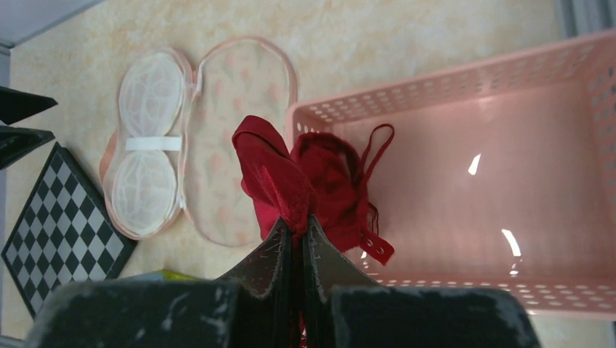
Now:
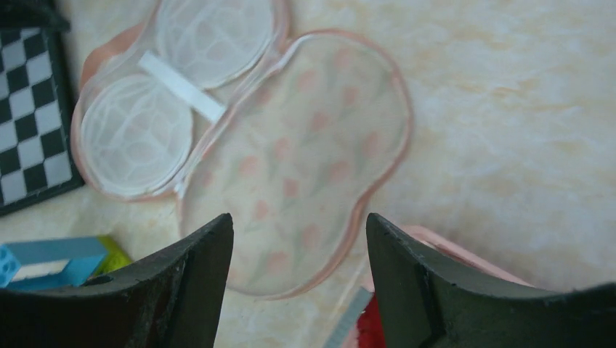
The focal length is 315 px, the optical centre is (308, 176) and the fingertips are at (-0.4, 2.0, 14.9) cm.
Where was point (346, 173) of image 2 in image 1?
[270, 121]
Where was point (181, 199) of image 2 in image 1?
[186, 209]
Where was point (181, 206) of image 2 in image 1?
[189, 213]
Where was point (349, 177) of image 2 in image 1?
[273, 122]
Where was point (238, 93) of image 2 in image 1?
[183, 121]
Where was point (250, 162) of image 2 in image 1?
[215, 158]
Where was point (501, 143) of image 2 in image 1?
[348, 30]
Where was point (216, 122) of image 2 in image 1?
[180, 148]
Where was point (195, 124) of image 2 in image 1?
[170, 158]
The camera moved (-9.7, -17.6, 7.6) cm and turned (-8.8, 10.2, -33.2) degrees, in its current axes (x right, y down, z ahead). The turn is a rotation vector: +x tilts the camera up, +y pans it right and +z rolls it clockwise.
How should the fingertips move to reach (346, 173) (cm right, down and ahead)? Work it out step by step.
In image 1: (270, 121)
Lens distortion: small
Without the rotation = (270, 121) rotated by (8.8, -10.2, 33.2) degrees = (265, 40)
Shift in y = 40 - 173 = -133 px
Pixels from centre = 40 - 176 = -136 px
Depth = (focal length * move down - pixels from centre * move ahead) / shift = (315 * (-17.6) - (-136) * 7.6) / (-133) = (-5544 - (-1033.6)) / (-133) = -4510.4 / (-133) = 33.9 cm
Right of the camera = (x - centre x) * depth / focal length = (346 - 308) * 33.9 / 315 = 4.1 cm
Down from the camera = (y - centre y) * depth / focal length = (173 - 176) * 33.9 / 315 = -0.3 cm
From the fingertips = (right, down, depth) - fingertips = (4.1, -0.3, 33.9) - (-0.4, 2.0, 14.9) = (4.5, -2.3, 19.0) cm
Would closing now pinch that exact spot? no
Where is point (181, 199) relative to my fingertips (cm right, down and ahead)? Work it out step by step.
In image 1: (186, 209)
Lens distortion: small
Without the rotation = (186, 209) rotated by (8.8, -10.2, 33.2) degrees = (133, 67)
Shift in y = 67 - 199 = -132 px
Pixels from centre = 67 - 176 = -109 px
Depth = (focal length * move down - pixels from centre * move ahead) / shift = (315 * (-17.6) - (-109) * 7.6) / (-132) = (-5544 - (-828.4)) / (-132) = -4715.6 / (-132) = 35.7 cm
Right of the camera = (x - centre x) * depth / focal length = (181 - 308) * 35.7 / 315 = -14.4 cm
Down from the camera = (y - centre y) * depth / focal length = (199 - 176) * 35.7 / 315 = 2.6 cm
From the fingertips = (right, down, depth) - fingertips = (-14.4, 2.6, 35.7) - (-0.4, 2.0, 14.9) = (-14.0, 0.6, 20.8) cm
Would closing now pinch that exact spot? no
